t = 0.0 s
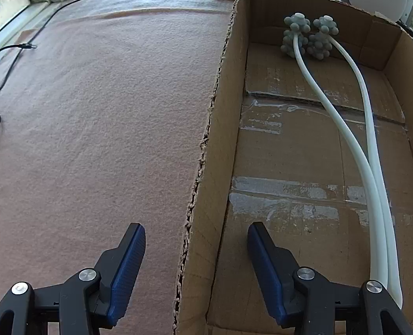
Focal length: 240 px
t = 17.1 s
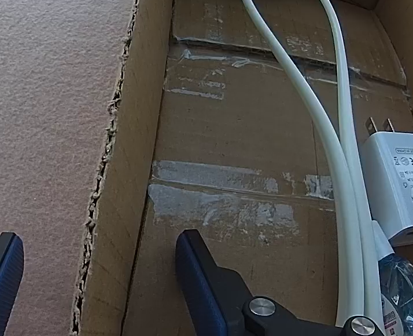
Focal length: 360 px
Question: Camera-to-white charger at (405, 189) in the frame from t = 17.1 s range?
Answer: 13.6 cm

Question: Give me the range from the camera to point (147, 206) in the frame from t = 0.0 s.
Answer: 14.5 cm

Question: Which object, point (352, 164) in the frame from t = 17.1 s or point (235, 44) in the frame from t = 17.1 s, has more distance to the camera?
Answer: point (235, 44) in the frame from t = 17.1 s

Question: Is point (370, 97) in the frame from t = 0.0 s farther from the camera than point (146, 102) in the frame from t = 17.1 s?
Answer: yes

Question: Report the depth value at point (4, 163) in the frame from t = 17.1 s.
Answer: 13.7 cm

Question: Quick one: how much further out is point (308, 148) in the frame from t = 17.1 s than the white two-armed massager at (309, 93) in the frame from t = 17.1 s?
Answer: 2.2 cm

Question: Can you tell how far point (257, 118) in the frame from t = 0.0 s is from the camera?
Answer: 16.9 cm

